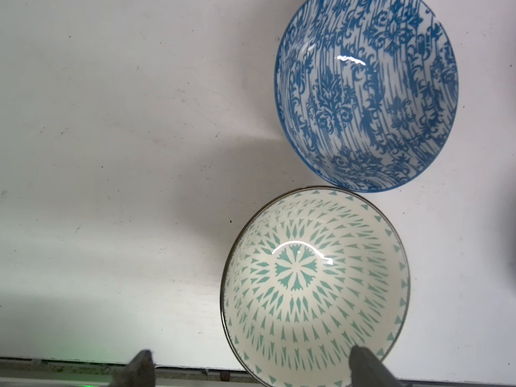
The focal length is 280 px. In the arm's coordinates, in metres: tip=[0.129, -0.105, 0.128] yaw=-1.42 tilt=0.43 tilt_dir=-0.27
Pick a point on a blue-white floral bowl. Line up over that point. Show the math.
Blue-white floral bowl: at (366, 64)
Going straight down, the gripper lands at: (236, 287)
Error right in the picture ≈ 0.102 m
Error up in the picture ≈ 0.136 m
Picture right, in the arm's axes = (cos(yaw), sin(yaw)) = (cos(-1.42), sin(-1.42)) = (0.150, -0.989)
Picture up, in the arm's axes = (-sin(yaw), cos(yaw)) = (0.989, 0.150)
Move = error right * picture right + error up * picture up = 0.102 * (0.150, -0.989) + 0.136 * (0.989, 0.150) = (0.150, -0.080) m
Goal = tip + move = (0.129, -0.105) + (0.150, -0.080) = (0.279, -0.185) m
Length of the move = sqrt(0.150^2 + (-0.080)^2) = 0.170 m
Lined up to begin with (within 0.02 m)? 0.170 >= 0.02, so no
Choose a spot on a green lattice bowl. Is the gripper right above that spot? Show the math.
Green lattice bowl: at (315, 276)
Going straight down, the gripper lands at: (236, 287)
Error right in the picture ≈ 0.069 m
Error up in the picture ≈ -0.014 m (measured parallel to the ground, though from here the point appears above the landing spot)
Picture right, in the arm's axes = (cos(yaw), sin(yaw)) = (cos(-1.42), sin(-1.42)) = (0.150, -0.989)
Picture up, in the arm's axes = (-sin(yaw), cos(yaw)) = (0.989, 0.150)
Move = error right * picture right + error up * picture up = 0.069 * (0.150, -0.989) + (-0.014) * (0.989, 0.150) = (-0.003, -0.070) m
Goal = tip + move = (0.129, -0.105) + (-0.003, -0.070) = (0.126, -0.175) m
Length of the move = sqrt((-0.003)^2 + (-0.070)^2) = 0.070 m
Lined up (within 0.02 m)? 0.070 >= 0.02, so no
